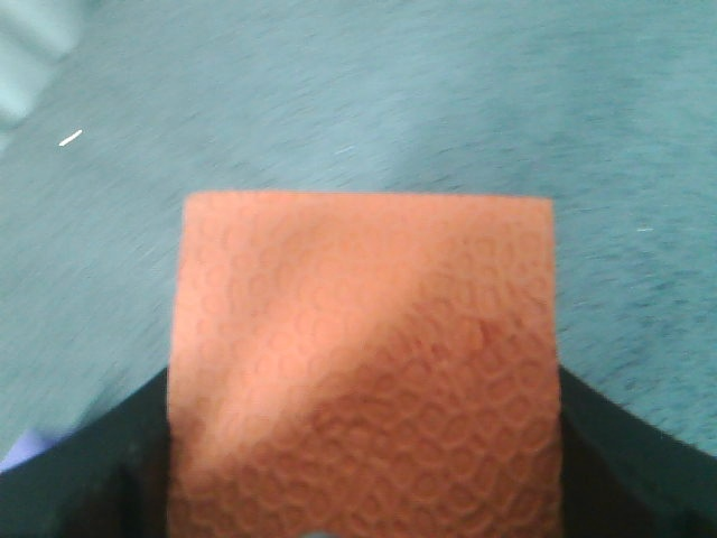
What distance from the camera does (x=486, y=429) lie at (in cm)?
8.1

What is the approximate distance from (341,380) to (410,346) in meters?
0.011

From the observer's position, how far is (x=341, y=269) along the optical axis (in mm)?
84

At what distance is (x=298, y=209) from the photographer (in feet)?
0.281

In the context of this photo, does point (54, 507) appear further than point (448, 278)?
No

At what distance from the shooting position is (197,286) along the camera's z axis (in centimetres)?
8.4

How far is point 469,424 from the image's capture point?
3.16 inches

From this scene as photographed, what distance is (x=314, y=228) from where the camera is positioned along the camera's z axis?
8.5 centimetres

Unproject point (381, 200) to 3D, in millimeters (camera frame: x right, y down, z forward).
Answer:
(3, -7, 86)

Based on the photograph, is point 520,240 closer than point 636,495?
No

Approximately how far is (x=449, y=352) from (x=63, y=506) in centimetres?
5.2

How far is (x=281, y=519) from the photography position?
0.078m

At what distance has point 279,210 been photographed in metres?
0.086

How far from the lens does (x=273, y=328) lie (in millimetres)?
82

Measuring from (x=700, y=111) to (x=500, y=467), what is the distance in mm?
169

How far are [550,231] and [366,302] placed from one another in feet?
0.100

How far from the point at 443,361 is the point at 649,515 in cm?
3.1

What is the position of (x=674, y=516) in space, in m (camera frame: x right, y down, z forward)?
(0.034, 0.030, 0.060)

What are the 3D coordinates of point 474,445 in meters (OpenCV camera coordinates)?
(0.017, 0.029, 0.080)

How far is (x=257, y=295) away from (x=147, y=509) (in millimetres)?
32
